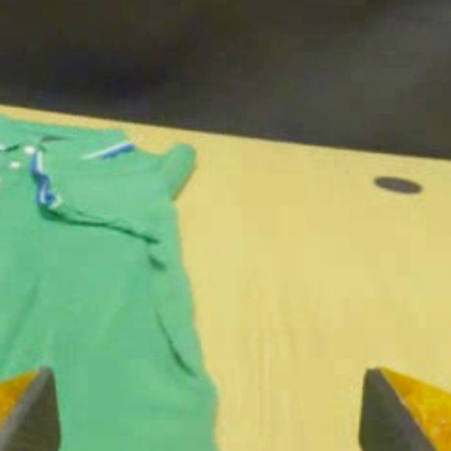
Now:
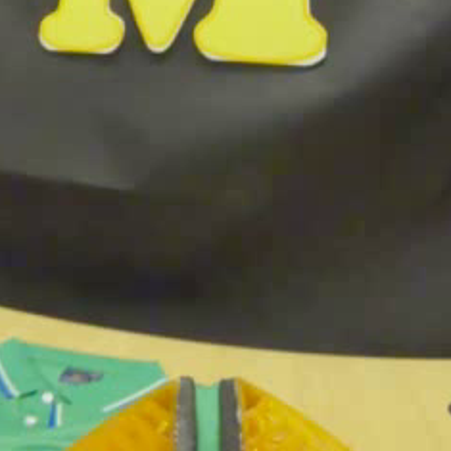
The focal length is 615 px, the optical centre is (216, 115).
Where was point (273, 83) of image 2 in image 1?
out of view
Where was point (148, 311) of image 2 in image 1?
[113, 103]
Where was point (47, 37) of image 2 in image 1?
out of view
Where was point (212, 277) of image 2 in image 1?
[169, 69]
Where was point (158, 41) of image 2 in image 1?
out of view
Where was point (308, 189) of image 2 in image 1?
out of view
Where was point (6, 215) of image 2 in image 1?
out of view
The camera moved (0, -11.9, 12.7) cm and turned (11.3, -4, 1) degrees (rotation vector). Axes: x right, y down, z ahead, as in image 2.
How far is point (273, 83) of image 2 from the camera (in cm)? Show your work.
Match in image 1: out of view, so can't triangulate
Estimated depth ≈ 65.6 cm
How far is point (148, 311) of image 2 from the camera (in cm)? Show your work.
Match in image 1: (113, 103)
Lens distortion: too large to triangulate
Estimated depth ≈ 69.7 cm
